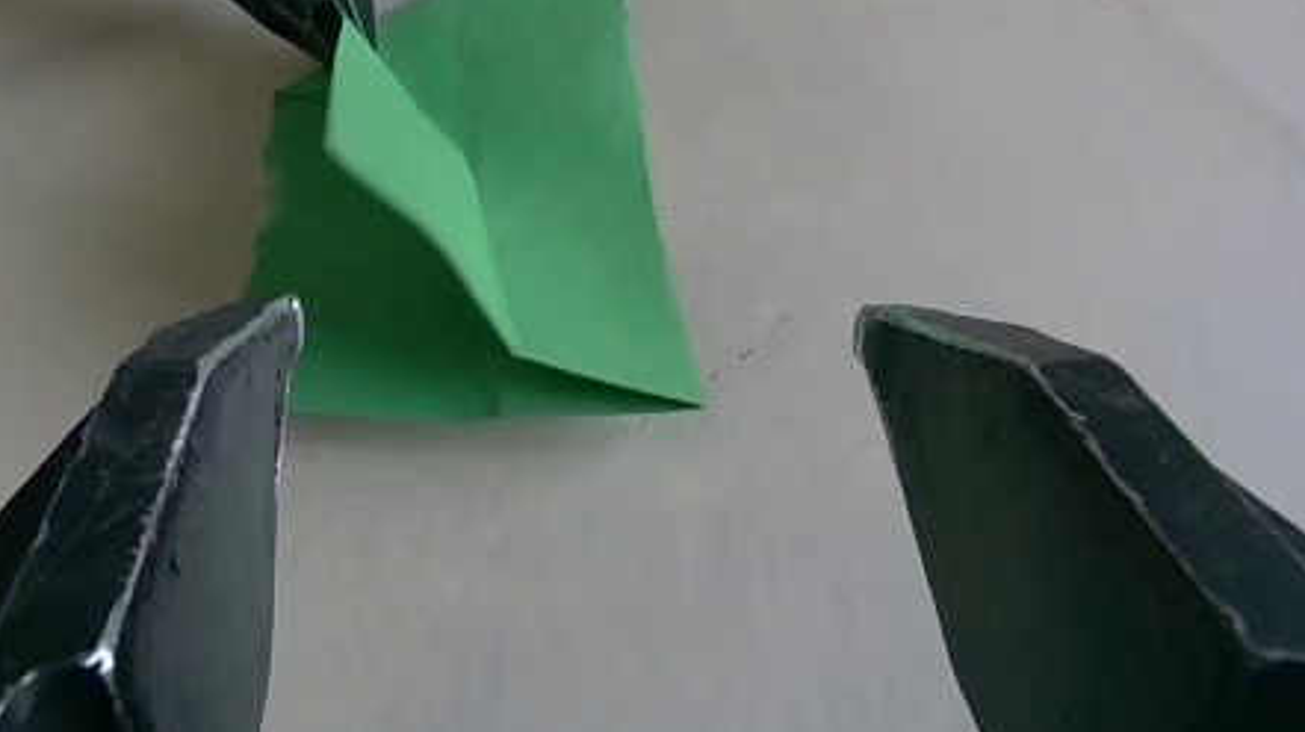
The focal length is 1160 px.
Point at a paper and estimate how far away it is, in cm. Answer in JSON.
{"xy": [462, 234], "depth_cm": 18.3}
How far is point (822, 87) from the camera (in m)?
0.22
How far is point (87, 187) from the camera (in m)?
0.20
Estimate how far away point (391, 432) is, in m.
0.17
